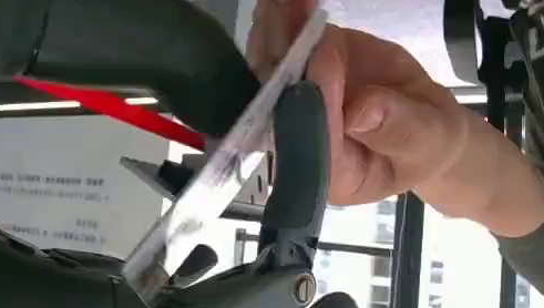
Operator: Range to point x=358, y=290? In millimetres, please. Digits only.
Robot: 3335
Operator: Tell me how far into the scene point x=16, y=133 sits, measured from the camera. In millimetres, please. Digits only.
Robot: 3448
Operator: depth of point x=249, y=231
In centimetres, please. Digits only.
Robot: 366.8
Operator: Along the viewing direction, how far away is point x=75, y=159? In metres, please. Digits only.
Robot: 3.192
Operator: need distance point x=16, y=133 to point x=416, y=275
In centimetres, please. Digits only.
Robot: 295.7
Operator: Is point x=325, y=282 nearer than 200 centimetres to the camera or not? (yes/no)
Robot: no
